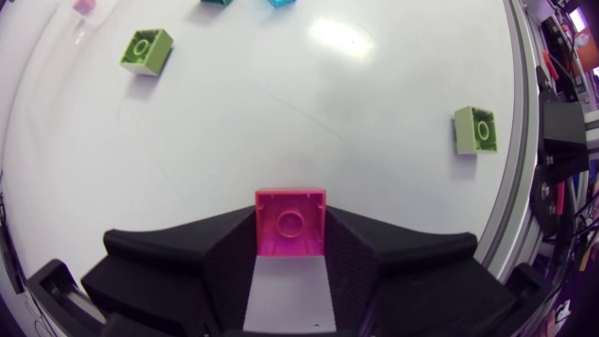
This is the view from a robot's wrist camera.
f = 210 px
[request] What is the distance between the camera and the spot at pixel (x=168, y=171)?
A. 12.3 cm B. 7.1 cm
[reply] A
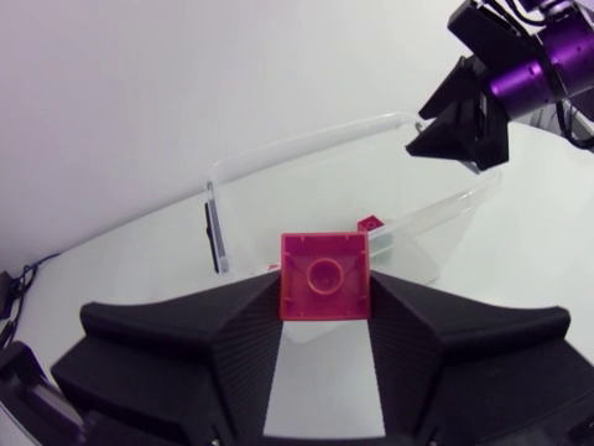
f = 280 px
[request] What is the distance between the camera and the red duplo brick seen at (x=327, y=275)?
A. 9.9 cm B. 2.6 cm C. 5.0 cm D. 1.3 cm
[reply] A
